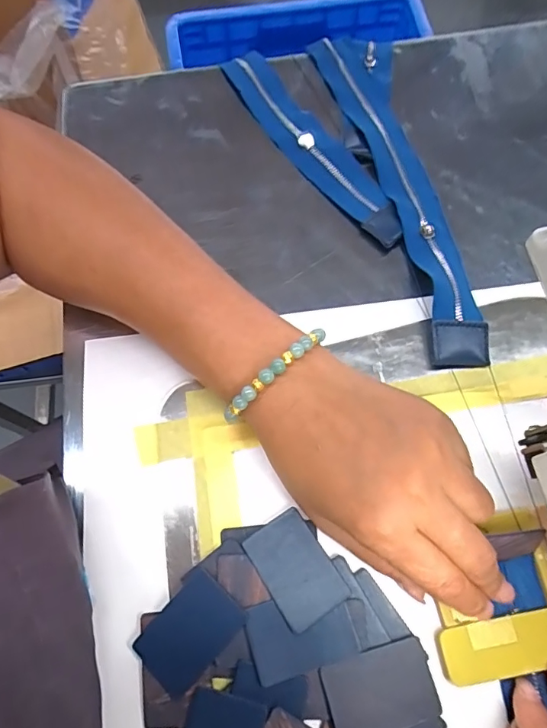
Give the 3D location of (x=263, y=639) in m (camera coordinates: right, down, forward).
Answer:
(-0.005, 0.136, 0.224)

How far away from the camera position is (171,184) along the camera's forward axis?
13.10 inches

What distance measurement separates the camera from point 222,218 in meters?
0.32

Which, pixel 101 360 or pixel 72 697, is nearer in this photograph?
pixel 72 697

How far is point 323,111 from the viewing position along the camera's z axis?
0.36 m

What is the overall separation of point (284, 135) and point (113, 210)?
0.16m

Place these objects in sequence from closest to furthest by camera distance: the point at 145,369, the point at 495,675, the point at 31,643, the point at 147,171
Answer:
the point at 31,643
the point at 495,675
the point at 145,369
the point at 147,171

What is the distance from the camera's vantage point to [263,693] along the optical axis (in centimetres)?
21.7

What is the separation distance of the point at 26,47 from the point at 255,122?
375mm

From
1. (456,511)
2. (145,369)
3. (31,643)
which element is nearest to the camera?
(31,643)

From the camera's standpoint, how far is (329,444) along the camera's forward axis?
209 mm

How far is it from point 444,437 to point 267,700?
0.15 meters

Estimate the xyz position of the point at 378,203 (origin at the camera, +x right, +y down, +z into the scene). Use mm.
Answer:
(72, -111, 324)

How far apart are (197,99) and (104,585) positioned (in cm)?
34.5

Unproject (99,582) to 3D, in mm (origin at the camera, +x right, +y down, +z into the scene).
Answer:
(-91, 115, 238)

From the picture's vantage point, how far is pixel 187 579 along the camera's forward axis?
0.24 meters

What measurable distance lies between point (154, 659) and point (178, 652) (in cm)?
1.3

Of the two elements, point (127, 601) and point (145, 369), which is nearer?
point (127, 601)

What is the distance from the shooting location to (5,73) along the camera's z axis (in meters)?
0.53

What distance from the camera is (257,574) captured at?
0.24m

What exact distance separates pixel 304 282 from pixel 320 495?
0.15m

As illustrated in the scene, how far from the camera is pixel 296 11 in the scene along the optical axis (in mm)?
668

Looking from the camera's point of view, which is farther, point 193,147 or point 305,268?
point 193,147
